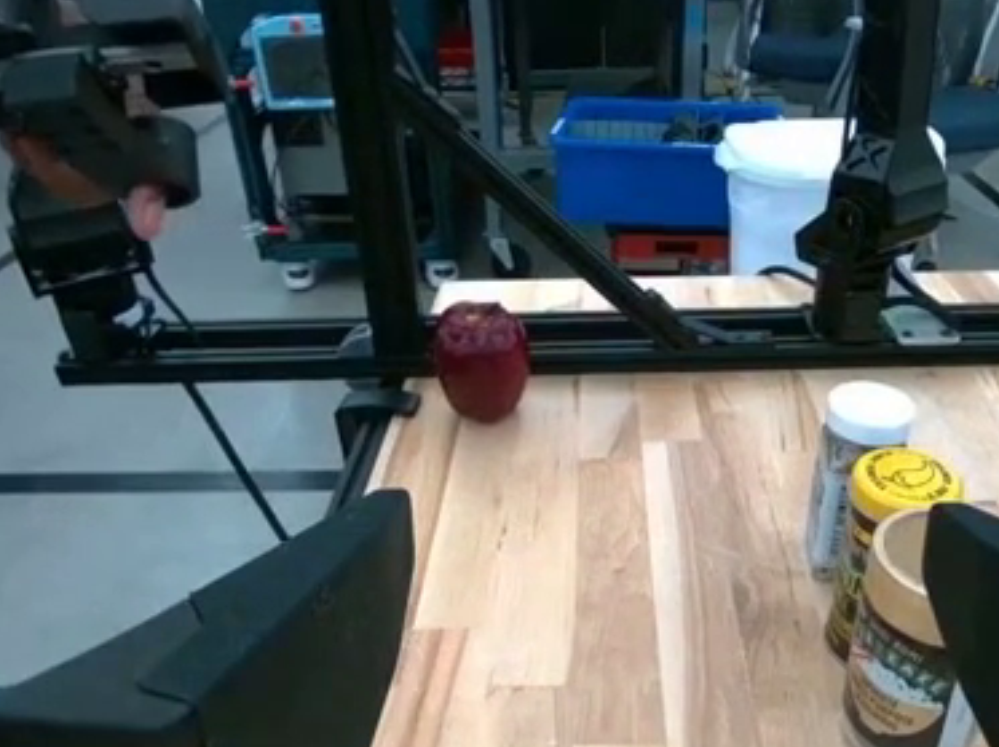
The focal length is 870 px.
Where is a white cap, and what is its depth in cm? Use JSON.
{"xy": [871, 410], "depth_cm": 45.0}
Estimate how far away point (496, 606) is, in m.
0.48
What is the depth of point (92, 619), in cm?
151.2
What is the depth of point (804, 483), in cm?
57.3
